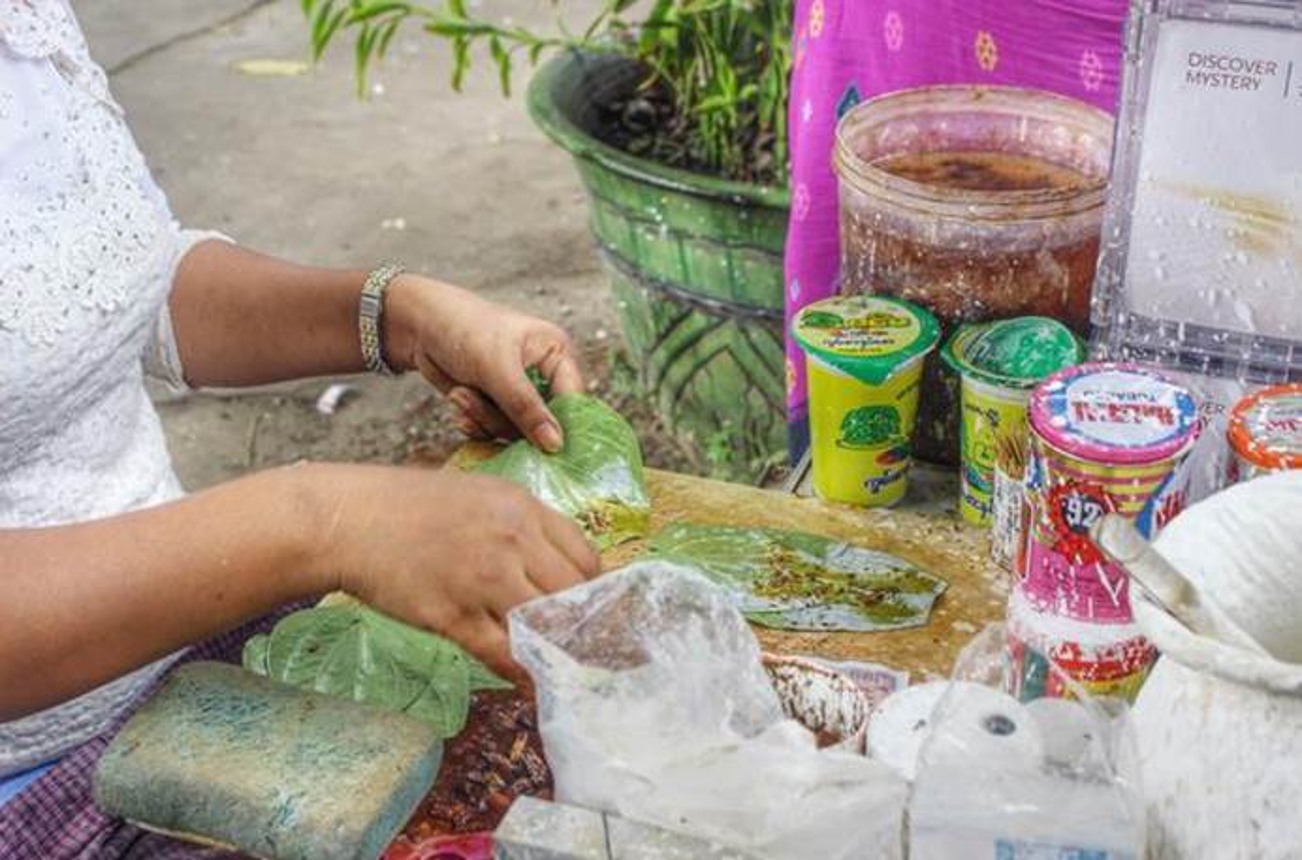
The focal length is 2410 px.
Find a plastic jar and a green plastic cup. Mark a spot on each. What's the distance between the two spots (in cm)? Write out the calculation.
Plastic jar: pixel (973, 211), depth ~ 123.3 cm
Green plastic cup: pixel (864, 394), depth ~ 123.4 cm
Difference in the image plane ~ 10.9 cm
Depth difference = 123.4 - 123.3 = 0.1 cm
Distance = sqrt(difference in the image plane**2 + depth difference**2) = sqrt(10.9**2 + 0.1**2) = 10.9 cm
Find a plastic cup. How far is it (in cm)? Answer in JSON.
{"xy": [1099, 478], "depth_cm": 106.2}
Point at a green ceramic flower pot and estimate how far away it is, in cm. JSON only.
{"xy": [683, 271], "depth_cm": 203.2}
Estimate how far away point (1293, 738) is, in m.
0.917
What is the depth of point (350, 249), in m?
2.702
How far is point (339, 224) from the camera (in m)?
2.775
